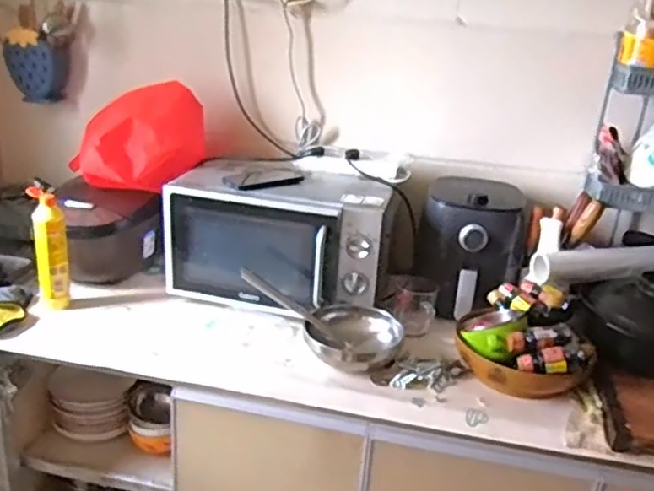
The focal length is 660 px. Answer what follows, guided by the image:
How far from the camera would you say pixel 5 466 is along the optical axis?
1316 mm

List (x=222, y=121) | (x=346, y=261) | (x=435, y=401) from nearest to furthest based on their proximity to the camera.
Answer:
(x=435, y=401), (x=346, y=261), (x=222, y=121)

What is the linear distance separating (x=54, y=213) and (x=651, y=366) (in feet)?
3.626

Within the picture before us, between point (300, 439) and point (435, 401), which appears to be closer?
point (435, 401)

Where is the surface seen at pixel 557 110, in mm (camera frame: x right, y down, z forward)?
(515, -300, 1489)

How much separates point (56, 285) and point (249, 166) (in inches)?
18.34

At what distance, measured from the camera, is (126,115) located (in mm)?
1366

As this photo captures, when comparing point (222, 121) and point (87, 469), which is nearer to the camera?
point (87, 469)

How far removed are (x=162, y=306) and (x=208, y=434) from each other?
0.275 meters

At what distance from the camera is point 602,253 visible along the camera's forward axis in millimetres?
1223

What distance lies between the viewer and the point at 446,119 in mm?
1544

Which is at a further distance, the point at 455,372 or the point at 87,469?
the point at 87,469

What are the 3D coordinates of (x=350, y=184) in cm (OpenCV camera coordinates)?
(4.8, -12.6, 135.8)

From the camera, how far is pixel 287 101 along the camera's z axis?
1526 mm

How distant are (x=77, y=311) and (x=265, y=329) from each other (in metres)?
0.387

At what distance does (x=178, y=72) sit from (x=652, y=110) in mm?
1113

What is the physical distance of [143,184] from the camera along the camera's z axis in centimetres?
137.1

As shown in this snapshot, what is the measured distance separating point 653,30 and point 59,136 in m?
1.345

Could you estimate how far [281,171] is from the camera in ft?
4.560

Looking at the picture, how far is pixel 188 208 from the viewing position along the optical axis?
4.246 feet

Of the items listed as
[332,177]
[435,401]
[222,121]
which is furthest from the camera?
[222,121]

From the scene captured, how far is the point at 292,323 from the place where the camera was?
128.9 cm

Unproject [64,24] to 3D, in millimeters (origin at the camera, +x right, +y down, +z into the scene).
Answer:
(-603, -506, 1511)
